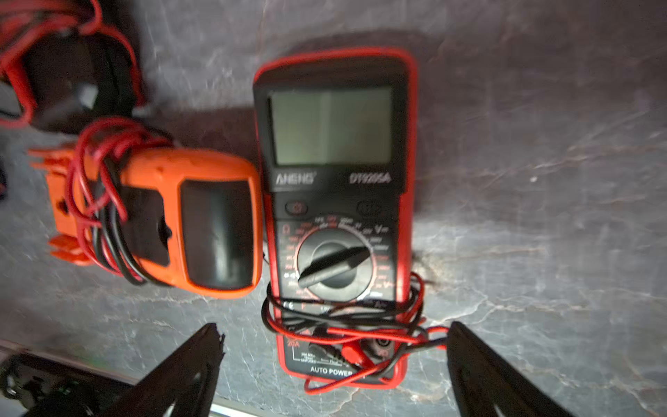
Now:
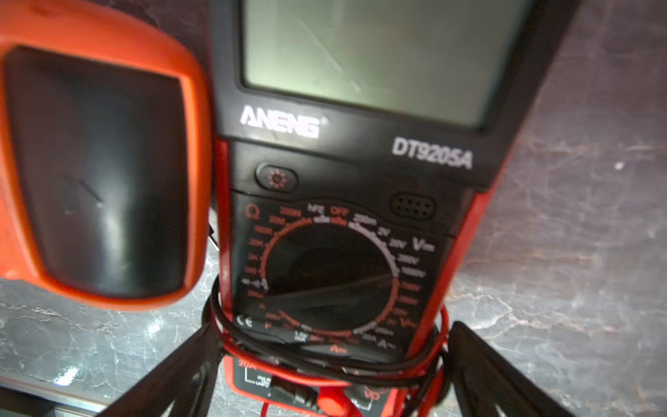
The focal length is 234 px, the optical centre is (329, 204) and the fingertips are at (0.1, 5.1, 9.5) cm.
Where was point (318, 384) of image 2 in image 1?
[339, 342]
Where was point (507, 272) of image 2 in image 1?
[474, 266]
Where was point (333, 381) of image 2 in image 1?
[349, 333]
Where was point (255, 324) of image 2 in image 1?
[295, 306]
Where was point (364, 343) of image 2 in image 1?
[366, 306]
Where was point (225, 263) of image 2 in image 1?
[274, 266]
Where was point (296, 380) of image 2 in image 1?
[325, 342]
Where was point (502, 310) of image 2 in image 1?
[479, 298]
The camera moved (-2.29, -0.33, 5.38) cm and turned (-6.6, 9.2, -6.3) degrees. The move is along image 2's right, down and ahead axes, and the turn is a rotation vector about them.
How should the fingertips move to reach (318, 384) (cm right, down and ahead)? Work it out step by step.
In image 1: (339, 342)
Lens distortion: small
With the camera's turn undone = (339, 342) rotated by (6.6, -9.2, 6.3) degrees = (289, 307)
Shift in y = 307 − 384 = -77 px
Pixels from centre = 307 − 204 = 103 px
Depth = (focal length × move down − pixels from centre × move ahead) ÷ shift = (234 × (-0.33) − 103 × 5.38) ÷ (-77) = (-77.22 − 554.14) ÷ (-77) = -631.36 ÷ (-77) = 8.2 cm
Right of the camera ≈ -0.4 cm
Down from the camera ≈ 5.9 cm
From the fingertips = (right, down, depth) − fingertips = (-0.4, 5.9, 8.2) − (0.1, 5.1, 9.5) = (-0.5, 0.8, -1.3) cm
Would the fingertips close on that exact spot? yes
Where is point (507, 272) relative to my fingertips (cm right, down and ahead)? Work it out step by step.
In image 1: (474, 266)
Lens distortion: small
With the camera's turn undone = (474, 266) rotated by (6.6, -9.2, 6.3) degrees = (418, 246)
Shift in x = 418 − 507 = -89 px
Pixels from centre = 418 − 329 = 89 px
Depth = (focal length × move right − pixels from centre × move ahead) ÷ shift = (234 × (-2.29) − 89 × 5.38) ÷ (-89) = (-535.86 − 478.82) ÷ (-89) = -1014.68 ÷ (-89) = 11.4 cm
Right of the camera ≈ 8.7 cm
Down from the camera ≈ 3.1 cm
From the fingertips = (right, down, depth) − fingertips = (8.7, 3.1, 11.4) − (0.1, 5.1, 9.5) = (8.6, -2.0, 1.9) cm
Would the fingertips close on that exact spot? no
